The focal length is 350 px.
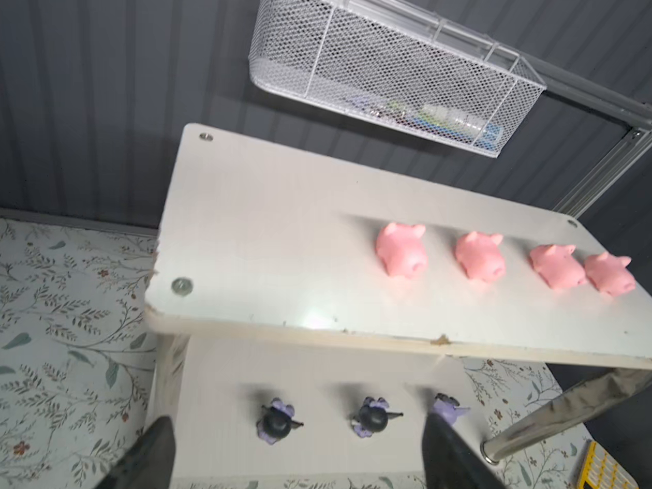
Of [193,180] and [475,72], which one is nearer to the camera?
[193,180]

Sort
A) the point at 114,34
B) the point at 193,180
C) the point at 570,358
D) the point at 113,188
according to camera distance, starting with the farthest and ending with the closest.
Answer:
1. the point at 113,188
2. the point at 114,34
3. the point at 570,358
4. the point at 193,180

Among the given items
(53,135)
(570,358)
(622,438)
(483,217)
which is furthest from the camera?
(622,438)

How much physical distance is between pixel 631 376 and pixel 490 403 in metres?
0.334

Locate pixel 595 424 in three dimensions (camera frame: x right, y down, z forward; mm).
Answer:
(547, 344, 772)

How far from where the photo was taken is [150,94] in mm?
506

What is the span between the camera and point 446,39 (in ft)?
1.740

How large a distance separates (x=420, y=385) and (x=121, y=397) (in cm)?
43.8

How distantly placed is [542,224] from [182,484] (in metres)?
0.527

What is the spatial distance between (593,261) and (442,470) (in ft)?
1.267

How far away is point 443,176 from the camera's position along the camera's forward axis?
2.415ft

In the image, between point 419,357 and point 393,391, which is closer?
point 393,391

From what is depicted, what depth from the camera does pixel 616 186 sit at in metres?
0.790

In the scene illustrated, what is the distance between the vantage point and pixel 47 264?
0.522 metres

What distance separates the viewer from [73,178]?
1.878ft

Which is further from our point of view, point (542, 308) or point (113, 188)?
point (113, 188)

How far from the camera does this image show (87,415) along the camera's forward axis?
42.1cm

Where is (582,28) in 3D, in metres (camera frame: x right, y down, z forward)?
(0.403, -0.321, 0.580)

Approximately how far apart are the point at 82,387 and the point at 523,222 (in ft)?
1.919

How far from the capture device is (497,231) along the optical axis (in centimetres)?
38.6

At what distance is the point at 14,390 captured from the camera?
40.6cm

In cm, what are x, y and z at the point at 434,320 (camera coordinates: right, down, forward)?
(7.5, 4.9, 25.4)

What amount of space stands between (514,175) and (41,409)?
0.896 metres
